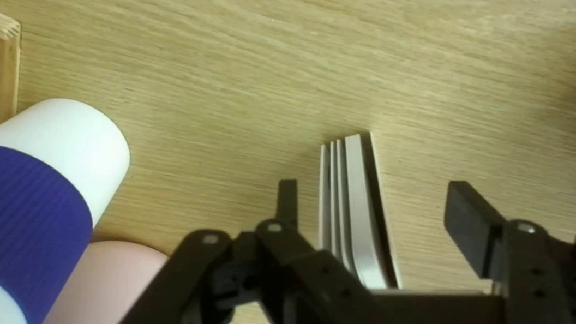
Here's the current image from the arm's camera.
Is point (45,206) farther from the camera than point (432,159), or is it the other way around?
Answer: Point (432,159) sits farther back.
From this vantage point, how far off is point (250,23), in m?
Answer: Point (250,23) sits about 0.207 m away.
From where this photo was taken, how far away is point (347,29), in m?
Answer: It's roughly 0.204 m from the lens.
Report the depth value at point (161,215). (Unit: m)
Answer: Its depth is about 0.287 m.
What is the direct line distance between point (250,23) and point (571,67), in m?
Answer: Straight line: 0.170 m.
what is distance of point (571,67) to the camera
(Unit: m)
Answer: It's about 0.204 m away.
distance camera point (256,22)
(Unit: m)
Answer: The depth is 0.206 m.
